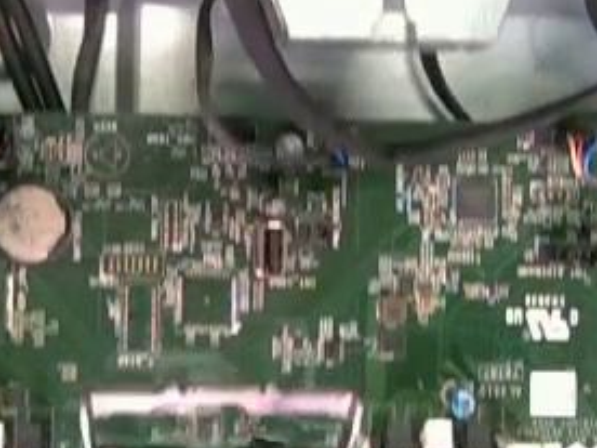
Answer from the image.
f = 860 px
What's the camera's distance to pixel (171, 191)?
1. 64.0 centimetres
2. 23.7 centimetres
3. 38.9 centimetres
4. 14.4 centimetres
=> 2
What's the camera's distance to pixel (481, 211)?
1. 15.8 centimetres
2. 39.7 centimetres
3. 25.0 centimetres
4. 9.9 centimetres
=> 3
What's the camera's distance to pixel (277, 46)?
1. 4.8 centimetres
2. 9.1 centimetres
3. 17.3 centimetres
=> 3
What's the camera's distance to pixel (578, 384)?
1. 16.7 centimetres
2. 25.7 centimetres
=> 2
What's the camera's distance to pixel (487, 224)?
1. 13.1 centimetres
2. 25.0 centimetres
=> 2
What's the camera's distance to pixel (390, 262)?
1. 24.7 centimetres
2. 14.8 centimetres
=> 1
